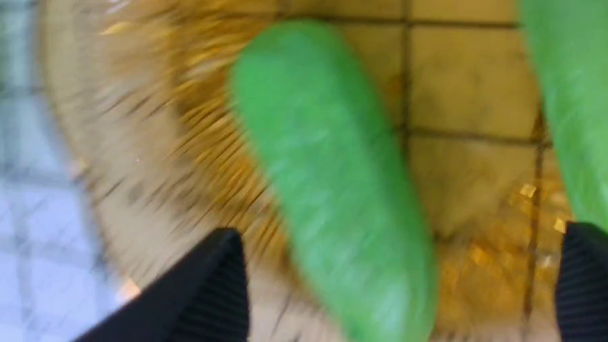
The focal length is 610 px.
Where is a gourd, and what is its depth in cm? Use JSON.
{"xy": [320, 135], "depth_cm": 18.5}
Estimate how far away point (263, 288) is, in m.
0.256
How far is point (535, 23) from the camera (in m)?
0.173
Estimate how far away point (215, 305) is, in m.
0.099
